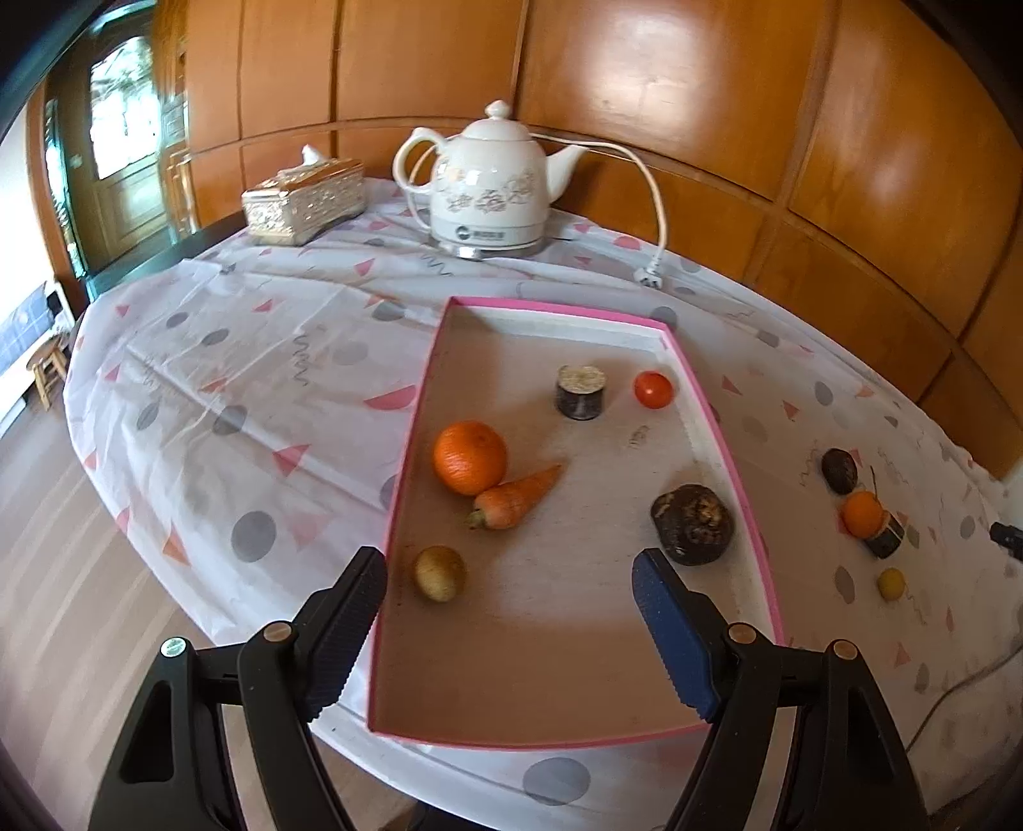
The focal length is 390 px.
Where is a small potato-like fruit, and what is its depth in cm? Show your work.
Location: (440, 573)
Opposite edges: (412, 574), (467, 574)
Size in pixels = 467 - 412 = 55 px
Physical size ≈ 2.4 cm
Depth = focal length · physical size / size in pixels = 390 · 2.4 / 55 = 17.0 cm
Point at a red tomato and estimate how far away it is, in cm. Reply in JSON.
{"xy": [654, 388], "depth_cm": 26.6}
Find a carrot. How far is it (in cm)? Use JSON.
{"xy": [515, 499], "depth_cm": 19.4}
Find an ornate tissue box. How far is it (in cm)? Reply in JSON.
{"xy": [304, 200], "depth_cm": 41.1}
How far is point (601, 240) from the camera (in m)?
0.474
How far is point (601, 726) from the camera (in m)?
0.140
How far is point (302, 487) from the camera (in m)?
0.206
